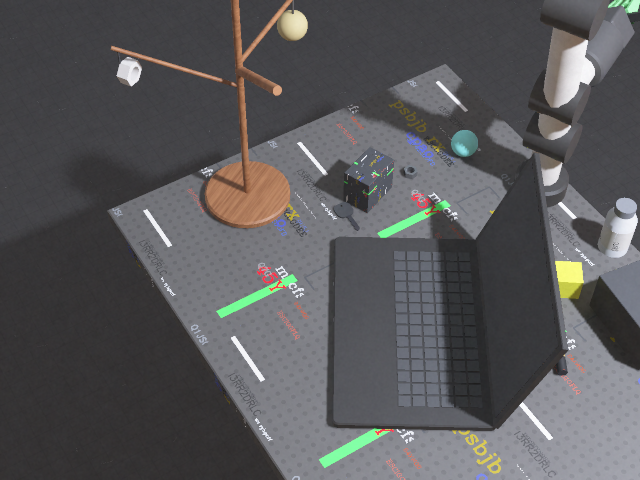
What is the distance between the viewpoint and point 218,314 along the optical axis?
155.3cm

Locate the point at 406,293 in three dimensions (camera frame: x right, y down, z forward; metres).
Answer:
(0.124, 0.077, 1.564)

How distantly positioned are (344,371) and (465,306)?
0.671ft

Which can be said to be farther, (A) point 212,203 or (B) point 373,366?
(A) point 212,203

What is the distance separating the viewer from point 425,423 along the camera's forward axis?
1.430 meters

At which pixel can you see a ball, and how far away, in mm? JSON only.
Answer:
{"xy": [464, 143], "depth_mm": 1721}

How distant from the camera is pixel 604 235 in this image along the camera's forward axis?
1.606 metres

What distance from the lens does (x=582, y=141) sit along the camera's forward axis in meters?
2.959

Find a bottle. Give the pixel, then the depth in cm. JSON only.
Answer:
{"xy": [618, 228], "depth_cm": 157.5}

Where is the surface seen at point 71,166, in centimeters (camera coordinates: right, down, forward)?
(-65.7, -19.4, 288.8)

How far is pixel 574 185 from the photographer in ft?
9.374

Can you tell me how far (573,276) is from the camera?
1553 millimetres

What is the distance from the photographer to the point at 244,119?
5.118ft

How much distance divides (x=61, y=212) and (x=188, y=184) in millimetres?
1167

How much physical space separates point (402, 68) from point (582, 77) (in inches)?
63.68

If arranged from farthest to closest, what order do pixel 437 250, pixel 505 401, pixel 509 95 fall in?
pixel 509 95
pixel 437 250
pixel 505 401

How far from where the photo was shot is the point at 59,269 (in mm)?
2670

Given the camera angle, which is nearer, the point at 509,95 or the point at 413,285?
the point at 413,285

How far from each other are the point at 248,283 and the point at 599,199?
149.8cm
